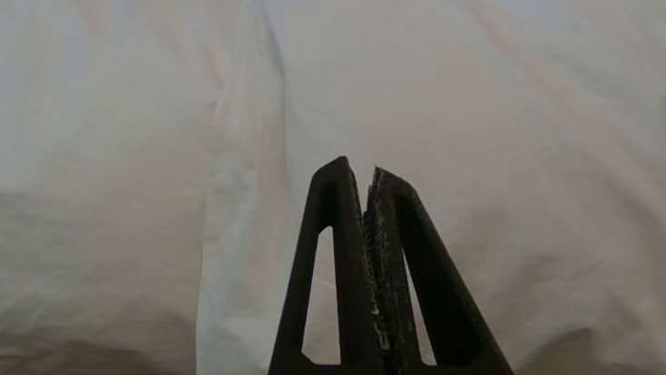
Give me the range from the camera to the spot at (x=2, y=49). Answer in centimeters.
about 39.7 cm
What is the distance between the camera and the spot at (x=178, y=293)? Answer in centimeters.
about 35.3 cm
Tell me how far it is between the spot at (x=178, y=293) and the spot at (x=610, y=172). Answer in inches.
about 10.3 in
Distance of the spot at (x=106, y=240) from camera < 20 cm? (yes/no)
no
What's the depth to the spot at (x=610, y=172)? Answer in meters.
about 0.328 m
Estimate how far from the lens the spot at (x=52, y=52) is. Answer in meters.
about 0.393 m
